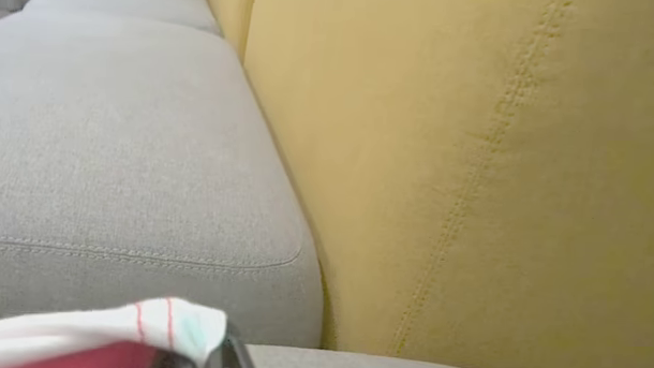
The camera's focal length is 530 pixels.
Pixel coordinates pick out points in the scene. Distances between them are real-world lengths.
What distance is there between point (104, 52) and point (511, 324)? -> 74.7 cm.
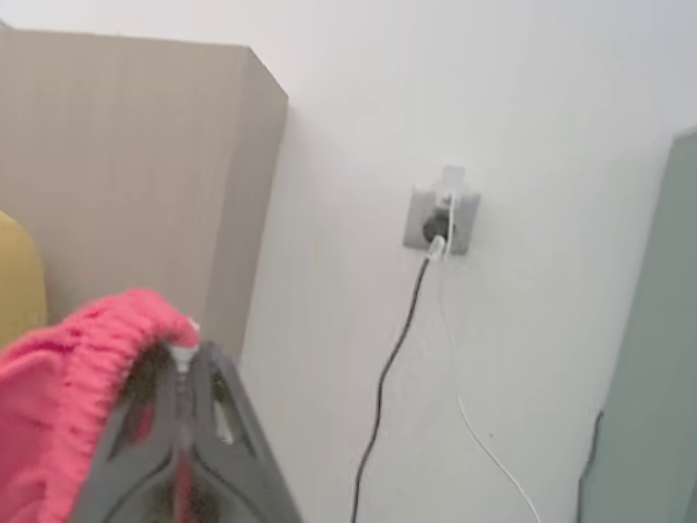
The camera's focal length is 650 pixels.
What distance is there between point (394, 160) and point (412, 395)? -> 34.7 cm.
